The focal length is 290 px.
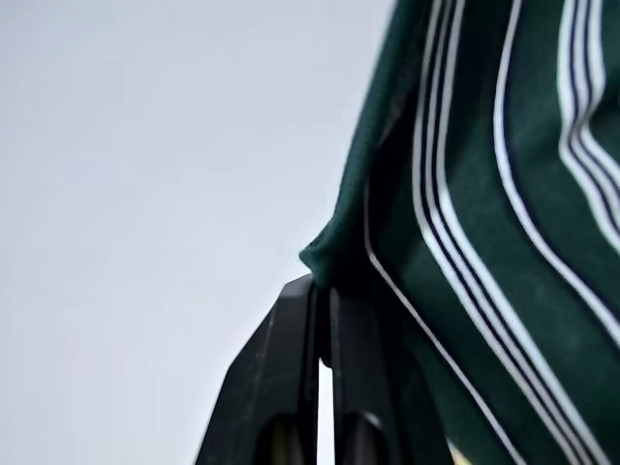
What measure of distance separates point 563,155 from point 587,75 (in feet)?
0.14

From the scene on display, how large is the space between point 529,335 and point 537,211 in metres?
0.04

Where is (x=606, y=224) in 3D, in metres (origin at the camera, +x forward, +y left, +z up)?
(0.105, -0.106, 0.010)

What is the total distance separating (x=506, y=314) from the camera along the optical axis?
0.09 metres

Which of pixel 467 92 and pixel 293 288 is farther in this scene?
pixel 467 92

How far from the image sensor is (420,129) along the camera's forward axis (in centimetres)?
9.4

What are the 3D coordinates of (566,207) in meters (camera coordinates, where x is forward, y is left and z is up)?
(0.097, -0.083, 0.015)

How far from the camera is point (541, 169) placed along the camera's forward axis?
0.11 meters

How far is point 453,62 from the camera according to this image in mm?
96

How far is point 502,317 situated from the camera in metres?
0.09

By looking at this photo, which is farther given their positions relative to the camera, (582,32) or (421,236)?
(582,32)

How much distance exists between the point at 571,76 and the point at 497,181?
6.9cm

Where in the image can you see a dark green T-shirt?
(483,241)

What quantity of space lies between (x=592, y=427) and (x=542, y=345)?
31 millimetres

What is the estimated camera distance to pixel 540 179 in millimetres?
113

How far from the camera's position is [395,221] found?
0.304 feet

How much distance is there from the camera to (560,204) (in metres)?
0.10

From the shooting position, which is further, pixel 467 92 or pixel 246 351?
pixel 467 92
